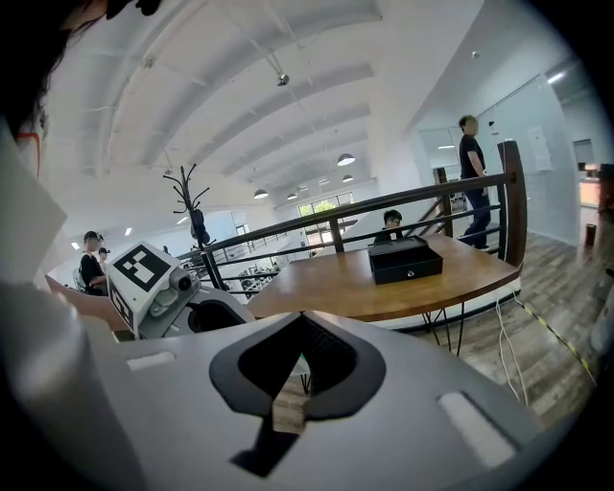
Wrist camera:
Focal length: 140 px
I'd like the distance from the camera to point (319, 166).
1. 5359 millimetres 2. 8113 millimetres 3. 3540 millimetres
1. 5359 millimetres
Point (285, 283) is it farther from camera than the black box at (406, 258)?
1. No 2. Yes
2. Yes
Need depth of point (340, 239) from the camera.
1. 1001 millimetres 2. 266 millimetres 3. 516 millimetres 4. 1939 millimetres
1. 1001 millimetres
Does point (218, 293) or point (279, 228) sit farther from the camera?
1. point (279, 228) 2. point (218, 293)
1. point (279, 228)
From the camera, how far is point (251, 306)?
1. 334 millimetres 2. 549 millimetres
2. 549 millimetres
